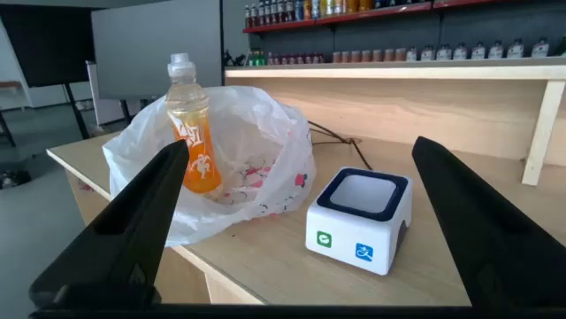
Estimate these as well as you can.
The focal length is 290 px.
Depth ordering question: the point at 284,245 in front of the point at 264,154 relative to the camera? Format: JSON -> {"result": true}
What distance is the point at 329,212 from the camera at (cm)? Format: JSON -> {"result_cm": 32.4}
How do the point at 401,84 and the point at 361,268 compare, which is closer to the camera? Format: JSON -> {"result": "point at 361,268"}
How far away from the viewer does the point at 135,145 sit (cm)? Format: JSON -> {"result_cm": 41.1}
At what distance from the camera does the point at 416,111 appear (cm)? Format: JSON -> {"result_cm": 60.0}
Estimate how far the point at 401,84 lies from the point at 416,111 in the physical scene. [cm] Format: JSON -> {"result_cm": 6.3}
